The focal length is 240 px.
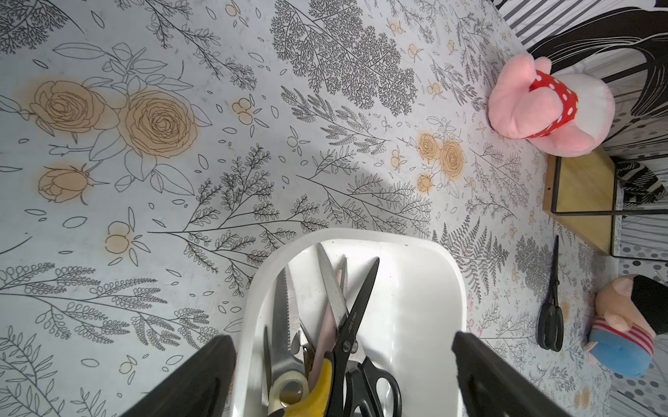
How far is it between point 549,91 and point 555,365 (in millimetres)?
415

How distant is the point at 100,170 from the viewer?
0.138 metres

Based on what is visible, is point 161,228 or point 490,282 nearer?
point 161,228

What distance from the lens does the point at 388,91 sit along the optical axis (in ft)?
0.779

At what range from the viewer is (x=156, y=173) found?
0.489ft

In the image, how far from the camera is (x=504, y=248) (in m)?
0.326

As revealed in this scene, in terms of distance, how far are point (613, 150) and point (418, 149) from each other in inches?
22.82

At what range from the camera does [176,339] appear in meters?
0.151

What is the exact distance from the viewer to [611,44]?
34.8 centimetres

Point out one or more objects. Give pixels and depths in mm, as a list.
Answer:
- black scissors [353, 315]: 188 mm

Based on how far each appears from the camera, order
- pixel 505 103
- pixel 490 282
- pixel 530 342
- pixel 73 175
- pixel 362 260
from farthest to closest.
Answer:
pixel 530 342
pixel 490 282
pixel 505 103
pixel 362 260
pixel 73 175

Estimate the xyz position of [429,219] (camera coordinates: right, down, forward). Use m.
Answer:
(0.105, 0.012, 0.258)

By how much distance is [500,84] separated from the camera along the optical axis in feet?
0.946

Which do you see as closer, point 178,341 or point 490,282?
point 178,341

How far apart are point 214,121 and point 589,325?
2.361ft

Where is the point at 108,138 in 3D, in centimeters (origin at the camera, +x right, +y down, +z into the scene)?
(-12.9, -3.7, 13.9)

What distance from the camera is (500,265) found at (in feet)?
1.053

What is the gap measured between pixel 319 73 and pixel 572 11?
0.400 metres
